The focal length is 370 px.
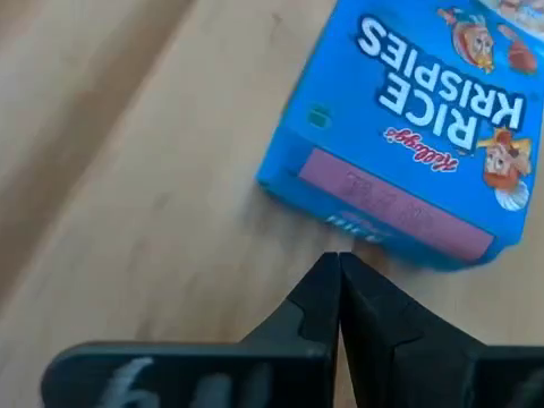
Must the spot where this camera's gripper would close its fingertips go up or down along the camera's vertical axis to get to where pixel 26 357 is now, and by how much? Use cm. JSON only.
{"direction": "down", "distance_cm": 2.2}

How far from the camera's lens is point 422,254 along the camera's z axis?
11.0 centimetres

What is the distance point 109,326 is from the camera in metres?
0.110

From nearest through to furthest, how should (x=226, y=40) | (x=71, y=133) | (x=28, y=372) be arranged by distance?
(x=28, y=372) < (x=71, y=133) < (x=226, y=40)

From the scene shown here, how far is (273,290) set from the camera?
0.121 m

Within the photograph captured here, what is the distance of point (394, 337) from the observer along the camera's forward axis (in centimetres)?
5.9

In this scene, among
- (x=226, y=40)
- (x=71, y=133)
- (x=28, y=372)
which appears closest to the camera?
(x=28, y=372)

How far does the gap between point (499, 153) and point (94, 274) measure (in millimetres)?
125

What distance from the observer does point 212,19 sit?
0.153 meters

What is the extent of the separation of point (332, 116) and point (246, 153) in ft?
0.154

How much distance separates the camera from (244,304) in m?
0.118

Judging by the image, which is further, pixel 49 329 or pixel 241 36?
pixel 241 36

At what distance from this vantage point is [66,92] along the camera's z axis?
0.132 meters

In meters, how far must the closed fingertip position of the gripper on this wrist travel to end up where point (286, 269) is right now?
0.023

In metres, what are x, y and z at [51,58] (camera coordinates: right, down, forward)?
(-0.076, -0.051, 0.135)

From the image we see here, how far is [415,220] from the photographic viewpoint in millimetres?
99

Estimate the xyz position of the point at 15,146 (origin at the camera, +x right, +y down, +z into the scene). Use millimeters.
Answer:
(-80, -18, 123)

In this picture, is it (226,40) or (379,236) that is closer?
(379,236)

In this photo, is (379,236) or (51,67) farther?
(51,67)

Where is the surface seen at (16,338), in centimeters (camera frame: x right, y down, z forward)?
(-6.9, 3.6, 10.6)

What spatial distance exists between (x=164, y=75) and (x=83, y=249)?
0.069 metres

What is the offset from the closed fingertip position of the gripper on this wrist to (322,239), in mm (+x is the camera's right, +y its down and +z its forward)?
(-3, -7, 22)

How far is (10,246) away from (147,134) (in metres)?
0.052

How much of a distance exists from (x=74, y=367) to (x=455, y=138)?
102 millimetres

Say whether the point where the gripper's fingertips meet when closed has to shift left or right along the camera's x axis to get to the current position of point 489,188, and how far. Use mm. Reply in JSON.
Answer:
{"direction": "right", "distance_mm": 40}

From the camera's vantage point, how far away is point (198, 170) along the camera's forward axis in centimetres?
13.1

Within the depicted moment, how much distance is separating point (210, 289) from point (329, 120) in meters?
0.064
